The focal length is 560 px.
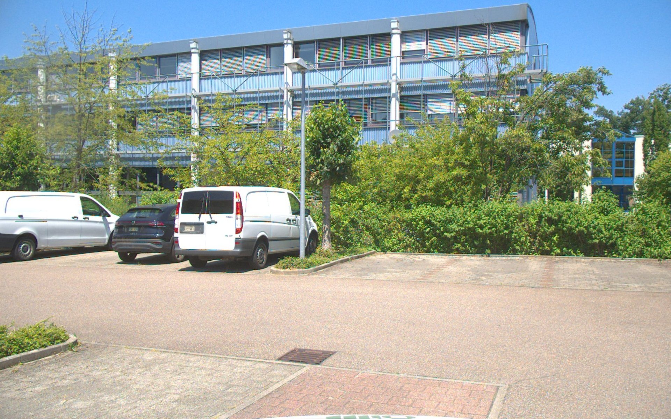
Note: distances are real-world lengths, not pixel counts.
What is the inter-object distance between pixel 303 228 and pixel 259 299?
3.90 m

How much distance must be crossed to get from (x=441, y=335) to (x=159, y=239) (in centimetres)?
956

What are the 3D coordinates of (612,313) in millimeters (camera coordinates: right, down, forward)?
(3742, 1416, 7782)

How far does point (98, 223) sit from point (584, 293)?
14843 mm

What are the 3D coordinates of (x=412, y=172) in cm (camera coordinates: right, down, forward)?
(217, -97, 1715)

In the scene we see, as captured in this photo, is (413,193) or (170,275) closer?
(170,275)

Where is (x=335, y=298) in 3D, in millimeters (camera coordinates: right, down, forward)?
(-91, 1458, 9311)

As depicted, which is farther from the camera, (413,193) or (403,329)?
(413,193)

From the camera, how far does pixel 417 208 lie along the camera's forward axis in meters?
16.4

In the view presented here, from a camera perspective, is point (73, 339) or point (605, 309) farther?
point (605, 309)

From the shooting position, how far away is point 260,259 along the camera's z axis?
13283mm

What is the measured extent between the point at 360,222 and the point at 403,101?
12.8 m

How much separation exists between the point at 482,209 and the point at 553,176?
383cm

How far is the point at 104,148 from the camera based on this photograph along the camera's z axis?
31153mm

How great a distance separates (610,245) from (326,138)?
799cm

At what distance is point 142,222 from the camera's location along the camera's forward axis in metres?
14.4

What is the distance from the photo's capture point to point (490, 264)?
13324 mm

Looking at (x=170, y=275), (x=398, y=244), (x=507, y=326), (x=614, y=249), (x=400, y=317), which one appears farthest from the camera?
(x=398, y=244)

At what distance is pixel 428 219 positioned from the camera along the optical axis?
1636cm

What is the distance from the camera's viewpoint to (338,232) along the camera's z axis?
17.4 m

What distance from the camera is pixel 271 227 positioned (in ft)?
45.0

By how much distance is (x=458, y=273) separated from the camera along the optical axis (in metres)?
12.0

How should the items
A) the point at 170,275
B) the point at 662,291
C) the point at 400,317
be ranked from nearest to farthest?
the point at 400,317
the point at 662,291
the point at 170,275
